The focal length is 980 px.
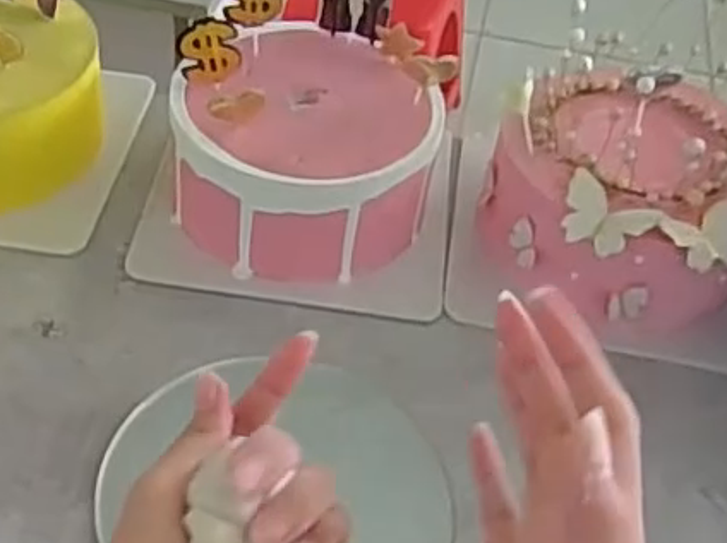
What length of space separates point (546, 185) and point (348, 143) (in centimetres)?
12.5

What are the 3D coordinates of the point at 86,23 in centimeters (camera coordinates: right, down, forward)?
(-19.4, -17.4, 67.8)

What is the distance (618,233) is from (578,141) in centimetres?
7.2

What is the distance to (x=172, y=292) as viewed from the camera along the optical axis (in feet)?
2.050

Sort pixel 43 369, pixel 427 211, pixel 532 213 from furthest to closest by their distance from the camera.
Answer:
pixel 427 211 > pixel 532 213 > pixel 43 369

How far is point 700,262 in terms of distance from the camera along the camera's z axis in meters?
0.587

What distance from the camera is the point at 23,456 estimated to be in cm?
52.5

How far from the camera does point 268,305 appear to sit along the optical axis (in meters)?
0.628

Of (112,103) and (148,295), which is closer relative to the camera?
(148,295)

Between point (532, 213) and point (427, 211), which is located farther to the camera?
point (427, 211)

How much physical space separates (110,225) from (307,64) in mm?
174

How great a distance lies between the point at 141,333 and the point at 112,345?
0.065 feet

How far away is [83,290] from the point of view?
0.618 metres

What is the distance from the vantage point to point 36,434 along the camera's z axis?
1.759ft

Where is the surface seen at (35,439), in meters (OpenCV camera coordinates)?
(-0.185, 0.095, 0.534)

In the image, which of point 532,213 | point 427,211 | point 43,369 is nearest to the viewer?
point 43,369

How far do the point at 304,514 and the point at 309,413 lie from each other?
9.64 inches

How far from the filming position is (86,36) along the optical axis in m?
0.670

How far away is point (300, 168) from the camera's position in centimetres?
60.2

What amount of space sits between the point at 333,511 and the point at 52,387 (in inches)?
12.01

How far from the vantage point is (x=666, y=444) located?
0.591 m

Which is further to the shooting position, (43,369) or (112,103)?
(112,103)

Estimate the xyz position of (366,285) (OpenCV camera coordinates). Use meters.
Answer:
(0.001, 0.009, 0.648)
